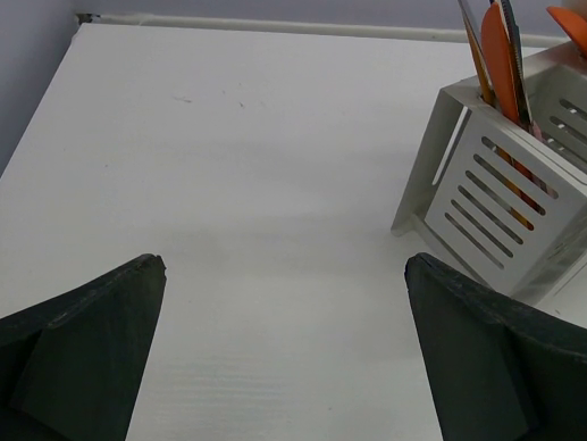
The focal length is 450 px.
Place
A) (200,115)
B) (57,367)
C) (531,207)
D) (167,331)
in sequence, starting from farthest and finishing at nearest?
(200,115) → (167,331) → (531,207) → (57,367)

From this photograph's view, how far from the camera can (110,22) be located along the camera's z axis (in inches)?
20.98

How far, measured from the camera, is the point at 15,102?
16.46 inches

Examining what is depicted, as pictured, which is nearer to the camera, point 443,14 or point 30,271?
point 30,271

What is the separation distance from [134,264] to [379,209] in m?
0.25

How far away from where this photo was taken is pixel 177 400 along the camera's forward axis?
254mm

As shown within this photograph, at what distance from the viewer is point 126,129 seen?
1.281 feet

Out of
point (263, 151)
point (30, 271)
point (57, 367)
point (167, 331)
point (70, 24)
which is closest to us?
point (57, 367)

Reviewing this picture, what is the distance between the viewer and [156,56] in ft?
1.52

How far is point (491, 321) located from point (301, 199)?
0.888 feet

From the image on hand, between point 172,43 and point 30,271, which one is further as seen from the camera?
point 172,43

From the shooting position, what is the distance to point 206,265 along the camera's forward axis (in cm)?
31.0

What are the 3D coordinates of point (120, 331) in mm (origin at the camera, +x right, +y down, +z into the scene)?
(-45, 29, 116)

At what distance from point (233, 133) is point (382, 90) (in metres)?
0.16

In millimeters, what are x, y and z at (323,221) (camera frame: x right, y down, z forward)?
(23, 0, 340)

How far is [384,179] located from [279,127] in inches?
4.21

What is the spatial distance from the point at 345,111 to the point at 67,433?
14.85 inches

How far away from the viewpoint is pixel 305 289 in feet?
0.99

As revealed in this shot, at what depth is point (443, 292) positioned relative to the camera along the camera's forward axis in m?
0.11

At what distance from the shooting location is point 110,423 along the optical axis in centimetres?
11.1

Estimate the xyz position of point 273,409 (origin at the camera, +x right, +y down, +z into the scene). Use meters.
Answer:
(-0.011, 0.107, 0.253)

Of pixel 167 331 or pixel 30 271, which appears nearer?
pixel 167 331

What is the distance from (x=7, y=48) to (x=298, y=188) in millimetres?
298
